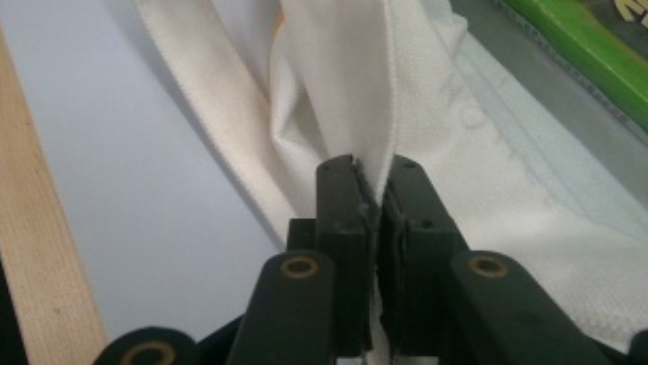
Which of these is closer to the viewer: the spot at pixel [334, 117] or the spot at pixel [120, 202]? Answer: The spot at pixel [334, 117]
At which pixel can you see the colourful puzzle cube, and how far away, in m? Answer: Not visible
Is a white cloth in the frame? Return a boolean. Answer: True
